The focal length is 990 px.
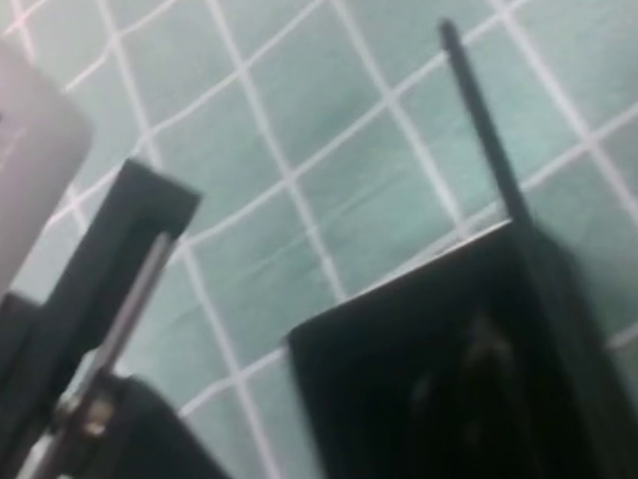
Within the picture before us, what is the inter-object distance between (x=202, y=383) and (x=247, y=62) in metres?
0.120

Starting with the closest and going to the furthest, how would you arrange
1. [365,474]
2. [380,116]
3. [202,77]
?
[365,474] < [380,116] < [202,77]

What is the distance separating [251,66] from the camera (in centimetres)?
36.3

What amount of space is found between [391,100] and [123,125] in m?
0.121

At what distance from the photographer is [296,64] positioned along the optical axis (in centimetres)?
35.0

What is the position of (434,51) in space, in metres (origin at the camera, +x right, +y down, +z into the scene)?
(0.037, -0.060, 0.318)

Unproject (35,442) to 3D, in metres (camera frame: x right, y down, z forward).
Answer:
(-0.058, 0.041, 0.205)

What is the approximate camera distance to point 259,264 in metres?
0.325

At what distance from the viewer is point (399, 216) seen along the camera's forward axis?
30.1 cm

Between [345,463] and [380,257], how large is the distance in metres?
0.089

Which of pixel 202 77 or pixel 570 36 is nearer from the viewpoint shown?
pixel 570 36

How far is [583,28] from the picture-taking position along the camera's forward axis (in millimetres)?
290

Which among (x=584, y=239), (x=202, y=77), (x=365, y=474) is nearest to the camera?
(x=365, y=474)

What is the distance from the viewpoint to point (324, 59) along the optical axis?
0.343 m

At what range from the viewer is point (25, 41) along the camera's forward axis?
1.474ft

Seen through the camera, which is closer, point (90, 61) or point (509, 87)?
point (509, 87)

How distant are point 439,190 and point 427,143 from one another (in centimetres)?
1.8

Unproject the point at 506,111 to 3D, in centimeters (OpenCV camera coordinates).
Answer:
(5.6, -3.8, 29.4)

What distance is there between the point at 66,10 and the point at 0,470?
0.947 ft

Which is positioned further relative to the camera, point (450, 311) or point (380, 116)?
point (380, 116)

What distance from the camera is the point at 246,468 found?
0.298m

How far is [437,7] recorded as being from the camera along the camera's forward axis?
1.064ft

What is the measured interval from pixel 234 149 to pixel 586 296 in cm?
14.6
